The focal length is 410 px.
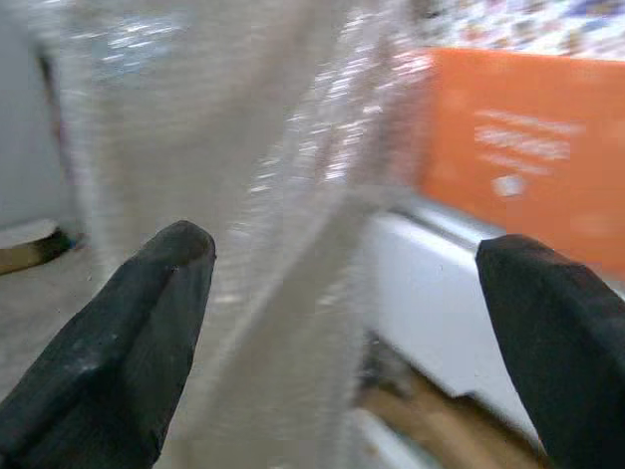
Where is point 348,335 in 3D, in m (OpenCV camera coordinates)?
(0.034, 0.095, 0.385)

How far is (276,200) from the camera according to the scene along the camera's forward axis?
283mm

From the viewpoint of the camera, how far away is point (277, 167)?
0.277 metres

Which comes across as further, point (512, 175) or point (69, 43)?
point (512, 175)

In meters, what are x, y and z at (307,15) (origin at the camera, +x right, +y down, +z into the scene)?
(-0.003, -0.138, 0.253)

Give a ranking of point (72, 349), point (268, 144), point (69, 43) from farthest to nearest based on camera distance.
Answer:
point (268, 144), point (69, 43), point (72, 349)

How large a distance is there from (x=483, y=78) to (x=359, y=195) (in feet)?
0.407

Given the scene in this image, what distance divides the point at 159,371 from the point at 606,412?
2.75 inches

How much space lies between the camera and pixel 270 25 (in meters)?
0.243

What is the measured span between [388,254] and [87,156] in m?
0.248

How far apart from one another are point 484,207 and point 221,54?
224 mm

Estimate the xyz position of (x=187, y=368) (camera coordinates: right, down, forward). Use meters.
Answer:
(-0.026, 0.028, 0.086)

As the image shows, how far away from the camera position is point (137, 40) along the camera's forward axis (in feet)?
0.692

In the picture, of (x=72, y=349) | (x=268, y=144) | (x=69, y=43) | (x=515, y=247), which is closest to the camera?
(x=72, y=349)

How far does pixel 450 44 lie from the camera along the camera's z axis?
0.308m

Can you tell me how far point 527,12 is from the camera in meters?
0.281

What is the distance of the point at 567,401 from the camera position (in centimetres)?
6.8

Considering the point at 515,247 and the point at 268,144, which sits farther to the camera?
the point at 268,144

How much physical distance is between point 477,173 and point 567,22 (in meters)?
0.112

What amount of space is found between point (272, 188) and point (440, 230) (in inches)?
6.17

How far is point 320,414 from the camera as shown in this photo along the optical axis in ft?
1.364

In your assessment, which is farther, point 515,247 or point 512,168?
point 512,168

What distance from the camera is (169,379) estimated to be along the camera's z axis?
74 millimetres
